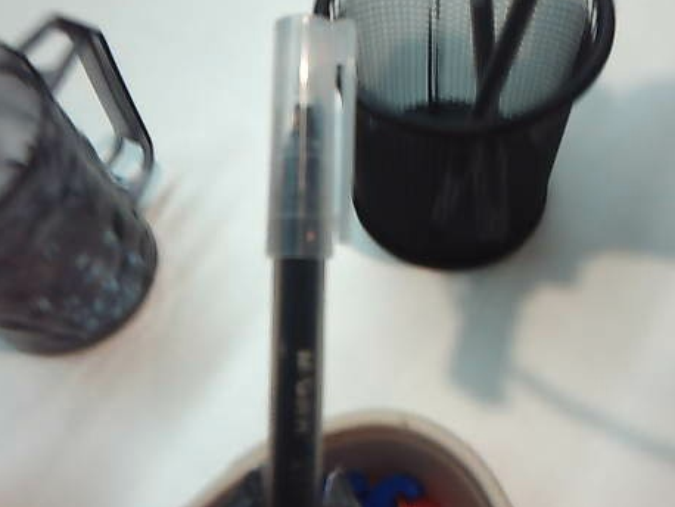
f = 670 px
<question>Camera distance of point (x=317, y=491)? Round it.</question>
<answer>9 cm</answer>
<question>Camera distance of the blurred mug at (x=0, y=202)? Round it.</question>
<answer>19 cm</answer>
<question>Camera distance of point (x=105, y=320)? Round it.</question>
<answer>27 cm</answer>
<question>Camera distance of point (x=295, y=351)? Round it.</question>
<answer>9 cm</answer>
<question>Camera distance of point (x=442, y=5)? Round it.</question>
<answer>25 cm</answer>
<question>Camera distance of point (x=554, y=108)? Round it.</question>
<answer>18 cm</answer>
